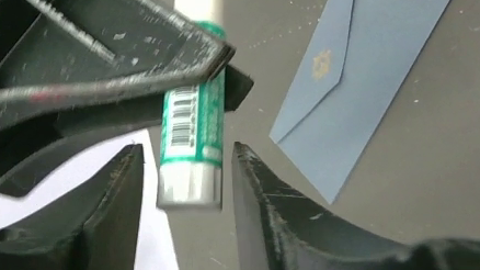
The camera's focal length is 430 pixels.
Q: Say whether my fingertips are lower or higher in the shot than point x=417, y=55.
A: lower
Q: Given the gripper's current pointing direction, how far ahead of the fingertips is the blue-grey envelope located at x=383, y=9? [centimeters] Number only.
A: 20.9
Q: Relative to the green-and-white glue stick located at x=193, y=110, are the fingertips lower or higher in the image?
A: lower
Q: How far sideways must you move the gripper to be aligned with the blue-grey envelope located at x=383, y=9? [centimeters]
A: right: 16.5
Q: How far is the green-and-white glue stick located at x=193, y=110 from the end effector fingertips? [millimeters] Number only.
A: 28
